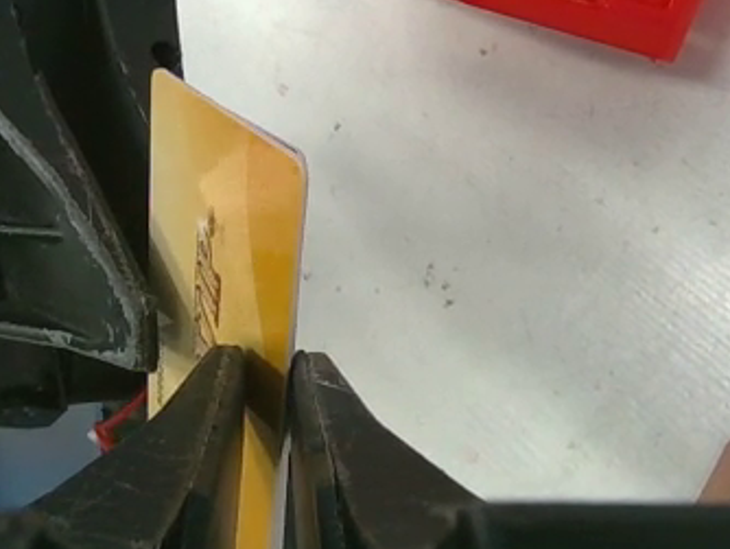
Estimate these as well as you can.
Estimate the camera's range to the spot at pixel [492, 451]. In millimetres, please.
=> about 367 mm
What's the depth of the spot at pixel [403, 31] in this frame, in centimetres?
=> about 40.1 cm
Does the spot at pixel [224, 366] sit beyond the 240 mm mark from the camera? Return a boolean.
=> false
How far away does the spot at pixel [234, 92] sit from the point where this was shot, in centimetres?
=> about 50.6 cm
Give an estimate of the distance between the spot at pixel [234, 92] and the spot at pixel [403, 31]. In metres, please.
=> about 0.141 m
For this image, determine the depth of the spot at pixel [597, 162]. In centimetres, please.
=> about 32.7 cm
